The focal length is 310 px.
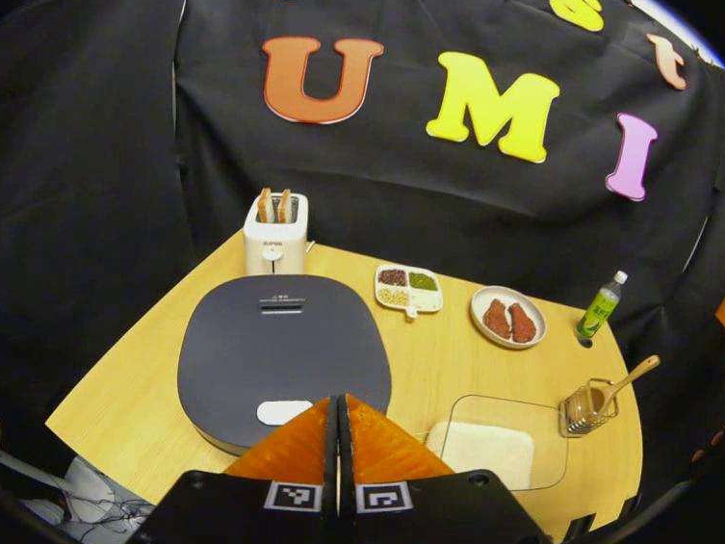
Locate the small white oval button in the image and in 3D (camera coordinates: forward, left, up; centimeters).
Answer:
(283, 412), at (22.8, 6.5, -13.5)

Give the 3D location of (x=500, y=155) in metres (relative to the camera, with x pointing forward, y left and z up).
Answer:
(0.699, -0.365, 0.346)

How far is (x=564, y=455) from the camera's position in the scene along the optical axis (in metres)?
0.344

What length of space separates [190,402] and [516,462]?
457mm

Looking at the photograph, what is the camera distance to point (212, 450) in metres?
0.332

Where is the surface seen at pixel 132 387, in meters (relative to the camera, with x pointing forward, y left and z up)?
(0.374, 0.384, -0.223)

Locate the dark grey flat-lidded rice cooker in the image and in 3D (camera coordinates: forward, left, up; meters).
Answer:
[284,354], at (0.281, 0.075, -0.091)

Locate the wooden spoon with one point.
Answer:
(631, 377)

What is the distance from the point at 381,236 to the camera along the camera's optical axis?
90.2 cm

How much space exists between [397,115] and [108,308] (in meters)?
1.084

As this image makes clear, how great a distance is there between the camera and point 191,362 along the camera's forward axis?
0.257 metres

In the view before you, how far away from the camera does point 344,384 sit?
25.8cm

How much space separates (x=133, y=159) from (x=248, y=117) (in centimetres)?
36.3

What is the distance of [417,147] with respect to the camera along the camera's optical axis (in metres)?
0.738

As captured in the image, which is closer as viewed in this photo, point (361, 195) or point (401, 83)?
point (401, 83)

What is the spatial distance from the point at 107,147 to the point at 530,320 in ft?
3.905

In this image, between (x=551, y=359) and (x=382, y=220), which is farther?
(x=382, y=220)

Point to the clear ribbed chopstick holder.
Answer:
(586, 408)

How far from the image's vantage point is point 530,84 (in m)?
0.557

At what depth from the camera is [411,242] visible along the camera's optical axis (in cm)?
89.9
